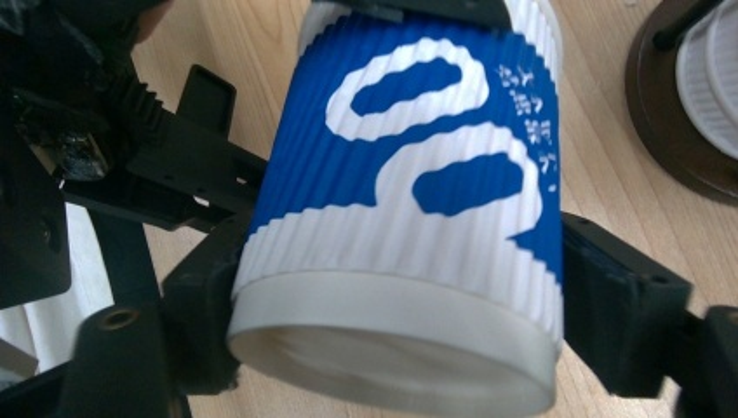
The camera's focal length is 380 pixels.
### Is the separation between the holder @ (688, 122) and the camera under 10 cm?
no

### What is the distance between the camera and pixel (49, 338) in centimeters?
I'd say 24.3 cm.

### Depth reading at pixel (201, 209) in centimeters?
It's about 12.8 cm away.

### Need the farther of pixel (204, 371) and pixel (30, 223) from the camera.
Pixel (30, 223).

### What's the spatial distance between pixel (669, 21) and the holder @ (688, 122) in centimeters?
4.2 cm or so.

### Please report the distance between the lens and pixel (639, 115). Measure in centimeters.
Maybe 15.7 cm.

### Distance of pixel (669, 21) from the lens in centimeters?
About 15.2 cm.

### How far into the scene is pixel (261, 384), counting from the camera in centimeters?
Depth: 17.8 cm.

